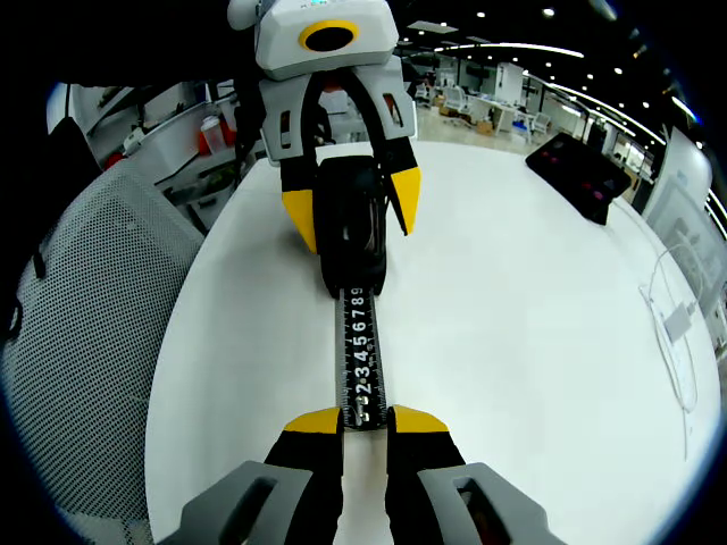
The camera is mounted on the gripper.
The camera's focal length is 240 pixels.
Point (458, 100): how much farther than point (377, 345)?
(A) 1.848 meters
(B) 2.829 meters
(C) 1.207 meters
(B) 2.829 meters
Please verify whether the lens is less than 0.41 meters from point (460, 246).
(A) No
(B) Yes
(B) Yes
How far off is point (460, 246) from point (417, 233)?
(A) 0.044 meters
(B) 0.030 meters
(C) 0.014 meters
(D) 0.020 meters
(A) 0.044 meters
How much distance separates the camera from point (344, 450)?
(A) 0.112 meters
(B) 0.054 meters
(A) 0.112 meters
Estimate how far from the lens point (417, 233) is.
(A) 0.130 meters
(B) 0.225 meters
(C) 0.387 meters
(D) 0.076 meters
(B) 0.225 meters
